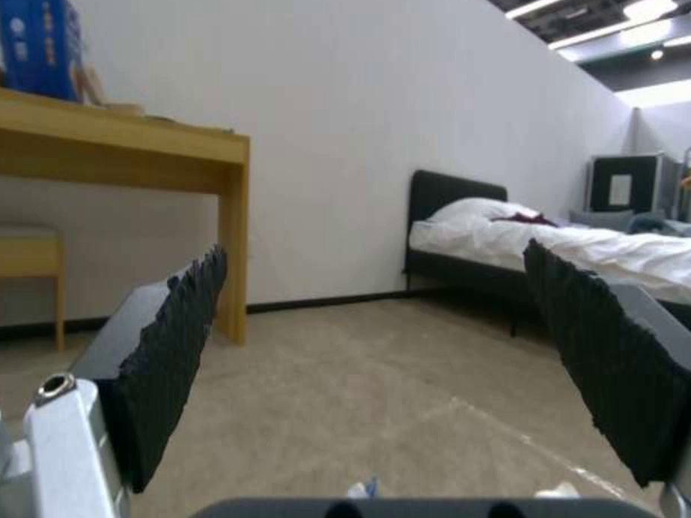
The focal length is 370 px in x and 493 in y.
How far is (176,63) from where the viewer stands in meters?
1.991

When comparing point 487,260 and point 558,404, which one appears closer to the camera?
point 558,404

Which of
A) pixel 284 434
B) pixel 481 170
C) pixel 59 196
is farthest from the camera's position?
pixel 481 170

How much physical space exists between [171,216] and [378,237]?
150.8cm

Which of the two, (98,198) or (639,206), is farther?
(639,206)

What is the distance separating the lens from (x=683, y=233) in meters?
1.986

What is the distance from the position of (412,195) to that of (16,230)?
98.74 inches

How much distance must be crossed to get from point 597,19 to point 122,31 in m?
8.497

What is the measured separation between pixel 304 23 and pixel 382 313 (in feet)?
5.143

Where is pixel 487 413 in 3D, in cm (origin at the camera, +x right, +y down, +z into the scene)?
(55.2, 44.9, 140.9)

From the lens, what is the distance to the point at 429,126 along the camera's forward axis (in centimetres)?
315.5

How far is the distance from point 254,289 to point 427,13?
7.232ft

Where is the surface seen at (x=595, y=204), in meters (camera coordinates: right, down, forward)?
(3.413, -0.555, 4.943)

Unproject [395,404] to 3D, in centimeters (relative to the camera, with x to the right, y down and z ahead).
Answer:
(19.7, 42.7, 142.4)

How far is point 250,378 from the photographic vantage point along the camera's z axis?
152.7cm

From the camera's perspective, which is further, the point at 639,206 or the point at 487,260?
the point at 639,206

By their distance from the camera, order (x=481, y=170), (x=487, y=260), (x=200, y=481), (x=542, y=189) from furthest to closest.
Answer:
(x=542, y=189) → (x=481, y=170) → (x=487, y=260) → (x=200, y=481)

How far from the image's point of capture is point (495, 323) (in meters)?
2.608

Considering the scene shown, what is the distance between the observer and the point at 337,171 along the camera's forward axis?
2.656 meters

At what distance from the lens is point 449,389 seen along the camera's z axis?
62.25 inches

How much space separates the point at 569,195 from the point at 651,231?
114.95 inches

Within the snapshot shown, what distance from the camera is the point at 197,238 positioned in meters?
2.174

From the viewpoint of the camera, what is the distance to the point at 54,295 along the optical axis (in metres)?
1.770
